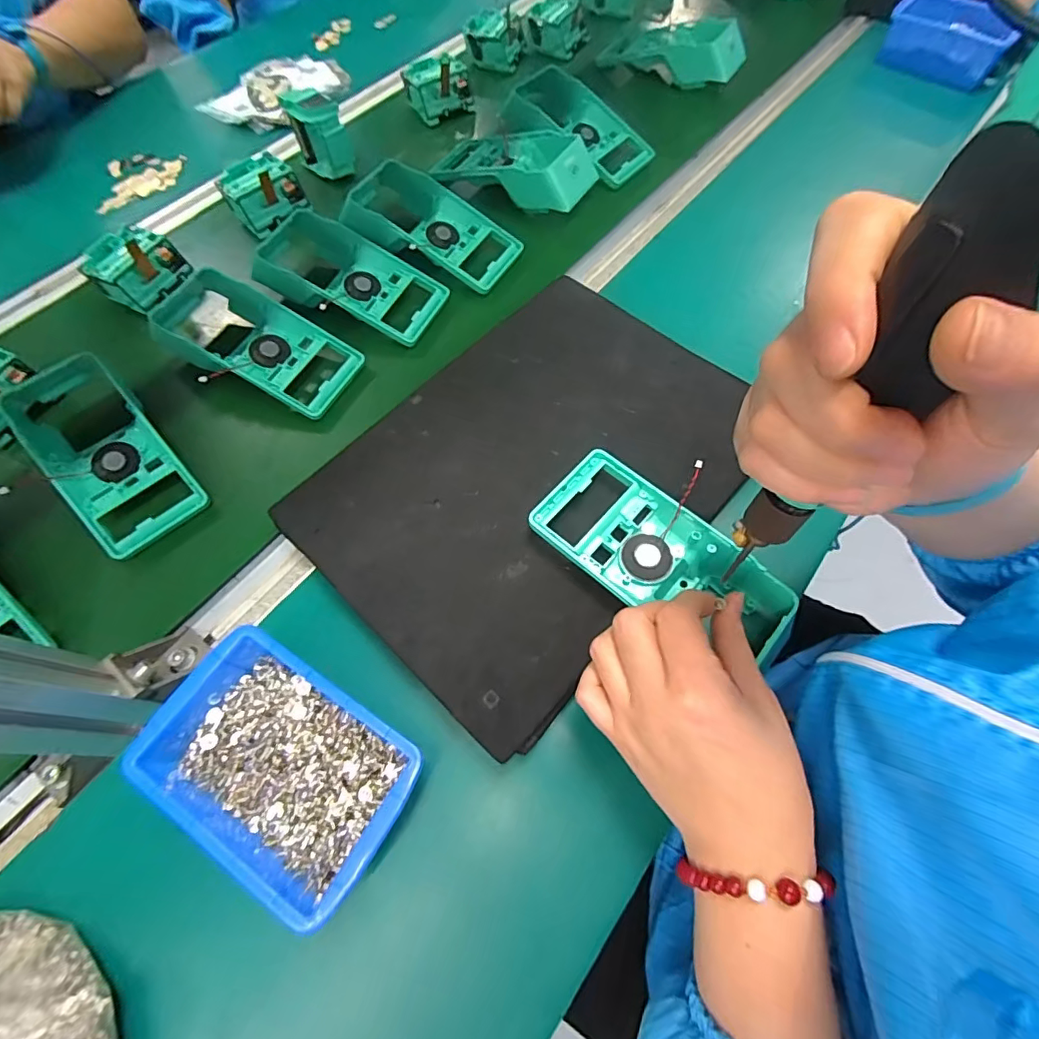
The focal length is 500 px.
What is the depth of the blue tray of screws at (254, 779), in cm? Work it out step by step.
Edges: (168, 697), (376, 855)
Actual size ≈ 15.9 cm
Size in pixels = √((376 − 168)² + (855 − 697)²) = 261 px
Depth = focal length × actual size ÷ size in pixels = 500 × 15.9 ÷ 261 = 30.5 cm
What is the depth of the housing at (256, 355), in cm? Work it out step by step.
Edges: (166, 297), (342, 393)
Actual size ≈ 18.4 cm
Size in pixels = √((342 − 166)² + (393 − 297)²) = 200 px
Depth = focal length × actual size ÷ size in pixels = 500 × 18.4 ÷ 200 = 46.0 cm
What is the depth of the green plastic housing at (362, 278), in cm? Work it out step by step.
Edges: (269, 236), (429, 326)
Actual size ≈ 18.1 cm
Size in pixels = √((429 − 269)² + (326 − 236)²) = 184 px
Depth = focal length × actual size ÷ size in pixels = 500 × 18.1 ÷ 184 = 49.2 cm
